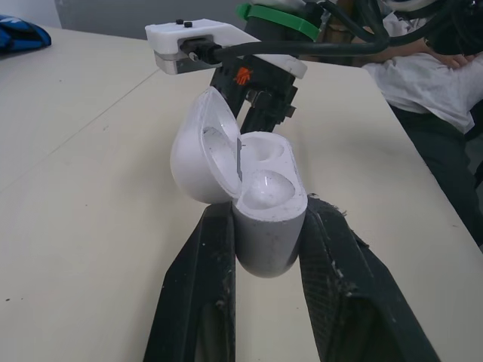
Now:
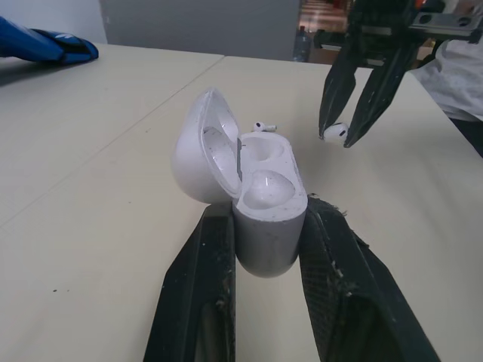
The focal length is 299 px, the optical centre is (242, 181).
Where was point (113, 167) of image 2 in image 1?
[69, 168]
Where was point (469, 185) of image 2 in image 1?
[406, 181]
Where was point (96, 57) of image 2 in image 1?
[49, 44]
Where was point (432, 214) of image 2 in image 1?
[372, 209]
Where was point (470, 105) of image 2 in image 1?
[421, 98]
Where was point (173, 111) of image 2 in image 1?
[131, 108]
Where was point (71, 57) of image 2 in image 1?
[19, 44]
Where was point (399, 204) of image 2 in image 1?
[344, 201]
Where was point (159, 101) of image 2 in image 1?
[117, 96]
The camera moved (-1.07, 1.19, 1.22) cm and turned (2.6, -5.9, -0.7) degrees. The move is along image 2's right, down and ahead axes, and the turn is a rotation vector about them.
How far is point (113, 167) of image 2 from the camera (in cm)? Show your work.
In image 1: (69, 168)
Lens distortion: small
With the camera's turn undone = (69, 168) rotated by (-2.6, 5.9, 0.7) degrees = (108, 180)
Disparity in y = 180 - 167 = 13 px
Pixels from centre = 180 - 181 = -1 px
Depth = (focal length · move down - pixels from centre · move ahead) / disparity = (299 · 1.19 - (-1) · 1.22) / 13 = (355.81 - (-1.22)) / 13 = 357.03 / 13 = 27.5 cm
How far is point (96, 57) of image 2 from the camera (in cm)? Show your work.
In image 1: (49, 44)
Lens distortion: small
With the camera's turn undone = (49, 44) rotated by (-2.6, 5.9, 0.7) degrees = (95, 65)
Disparity in y = 65 - 57 = 8 px, too small to triangulate
Estimated depth ≈ 57.5 cm
